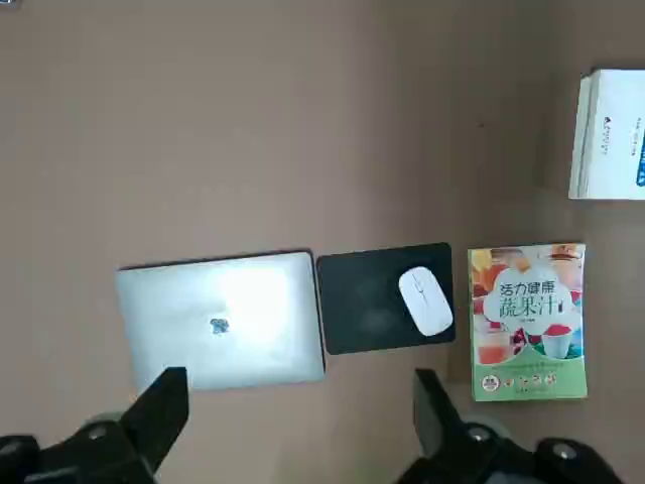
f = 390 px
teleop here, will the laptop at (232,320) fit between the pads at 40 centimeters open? Yes.
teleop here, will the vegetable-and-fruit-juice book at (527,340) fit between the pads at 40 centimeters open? Yes.
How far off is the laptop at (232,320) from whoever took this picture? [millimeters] Its depth is about 613 millimeters.
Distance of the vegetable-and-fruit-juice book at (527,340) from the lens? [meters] Maybe 0.611 meters.
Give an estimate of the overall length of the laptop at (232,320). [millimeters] It's about 307 millimeters long.
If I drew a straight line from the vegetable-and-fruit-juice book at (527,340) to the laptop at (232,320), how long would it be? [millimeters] Close to 465 millimeters.
